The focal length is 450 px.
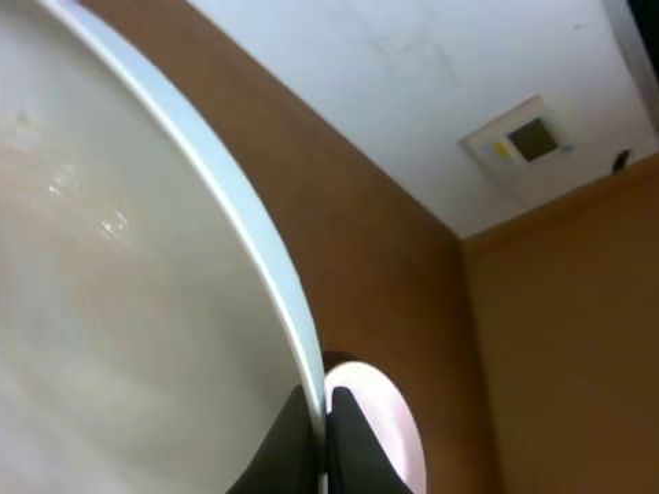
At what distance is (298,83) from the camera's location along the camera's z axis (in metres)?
0.645

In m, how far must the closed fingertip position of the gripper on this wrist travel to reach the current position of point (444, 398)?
0.592

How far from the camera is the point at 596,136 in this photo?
727 millimetres

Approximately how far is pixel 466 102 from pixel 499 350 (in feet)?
1.377

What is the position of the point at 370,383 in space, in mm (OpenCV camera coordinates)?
(45, 154, 503)

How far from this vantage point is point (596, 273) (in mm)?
726

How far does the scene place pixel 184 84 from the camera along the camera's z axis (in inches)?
18.95

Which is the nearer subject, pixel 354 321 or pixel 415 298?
pixel 354 321

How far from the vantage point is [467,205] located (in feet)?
2.813

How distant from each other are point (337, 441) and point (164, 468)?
0.097 metres

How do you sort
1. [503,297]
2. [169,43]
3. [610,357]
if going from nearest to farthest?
1. [169,43]
2. [610,357]
3. [503,297]

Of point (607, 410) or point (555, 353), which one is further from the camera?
point (555, 353)

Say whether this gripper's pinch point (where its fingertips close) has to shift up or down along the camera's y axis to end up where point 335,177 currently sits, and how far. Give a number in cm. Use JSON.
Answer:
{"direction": "up", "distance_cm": 13.5}

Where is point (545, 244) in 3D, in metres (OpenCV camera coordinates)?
(0.387, -0.004, 0.803)

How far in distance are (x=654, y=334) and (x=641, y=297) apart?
0.191 feet

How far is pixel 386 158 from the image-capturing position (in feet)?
2.505

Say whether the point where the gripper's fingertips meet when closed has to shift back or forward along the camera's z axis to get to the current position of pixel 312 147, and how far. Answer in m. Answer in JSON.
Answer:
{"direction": "forward", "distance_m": 0.540}

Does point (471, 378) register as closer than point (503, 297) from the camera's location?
Yes

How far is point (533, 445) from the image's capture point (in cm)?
67.7

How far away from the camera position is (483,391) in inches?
29.20

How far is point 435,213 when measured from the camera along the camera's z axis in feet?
2.871

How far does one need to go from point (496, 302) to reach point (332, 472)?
817mm

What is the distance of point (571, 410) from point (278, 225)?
0.520 m

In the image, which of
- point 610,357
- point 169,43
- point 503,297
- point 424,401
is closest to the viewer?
point 169,43

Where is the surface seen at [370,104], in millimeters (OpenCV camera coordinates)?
(61, -216, 677)

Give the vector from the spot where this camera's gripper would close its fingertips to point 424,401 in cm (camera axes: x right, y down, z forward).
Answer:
(12.8, 16.9, 49.4)

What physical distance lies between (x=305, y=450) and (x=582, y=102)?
0.761m
